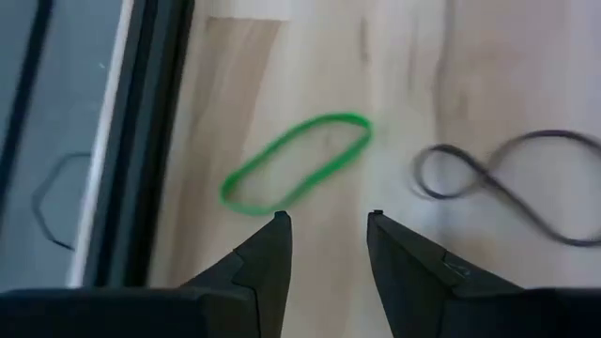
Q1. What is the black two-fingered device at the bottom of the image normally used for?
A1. It is normally used for grasping and holding objects.

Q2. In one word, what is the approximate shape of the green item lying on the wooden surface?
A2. Oval

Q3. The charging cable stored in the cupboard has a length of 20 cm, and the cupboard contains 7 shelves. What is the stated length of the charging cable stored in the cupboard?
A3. The stated length of the charging cable is 20 cm.

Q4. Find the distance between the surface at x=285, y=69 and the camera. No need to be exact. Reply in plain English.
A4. In camera coordinates, the surface at x=285, y=69 has a depth of 15 cm.

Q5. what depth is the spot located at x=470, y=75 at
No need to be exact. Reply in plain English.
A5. From where the picture was taken, the spot located at x=470, y=75 is about 14 cm away.

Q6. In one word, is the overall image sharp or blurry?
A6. Blurry

